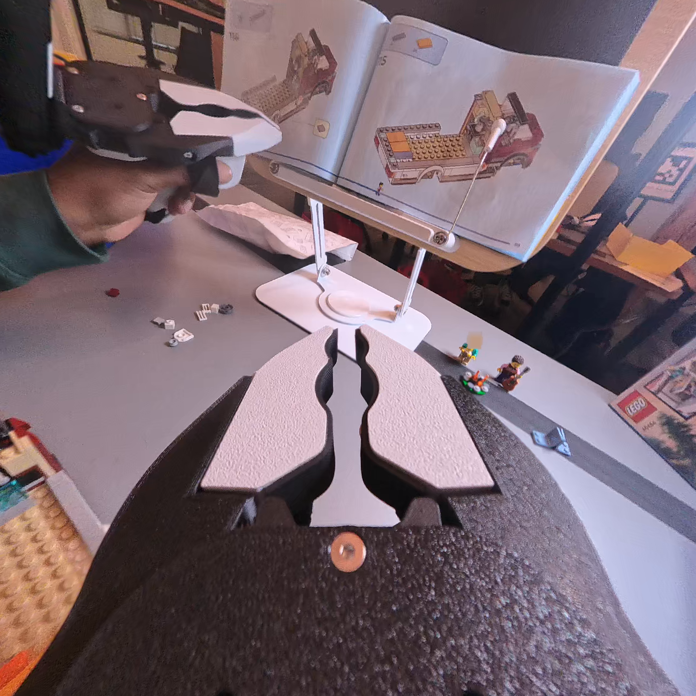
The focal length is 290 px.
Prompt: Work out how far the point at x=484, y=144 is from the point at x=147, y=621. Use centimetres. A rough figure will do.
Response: 31

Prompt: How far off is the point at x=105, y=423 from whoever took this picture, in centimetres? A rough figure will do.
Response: 23

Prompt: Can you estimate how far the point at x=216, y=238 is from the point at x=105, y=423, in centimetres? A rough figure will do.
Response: 36

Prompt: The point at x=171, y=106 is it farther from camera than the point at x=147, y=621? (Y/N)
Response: Y

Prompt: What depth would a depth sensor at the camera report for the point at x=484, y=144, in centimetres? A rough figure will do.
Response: 24

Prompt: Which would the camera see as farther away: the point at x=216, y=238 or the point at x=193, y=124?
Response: point at x=216, y=238

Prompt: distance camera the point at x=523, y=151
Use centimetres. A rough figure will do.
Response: 23

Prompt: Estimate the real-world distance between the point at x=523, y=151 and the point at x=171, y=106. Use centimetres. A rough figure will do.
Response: 27

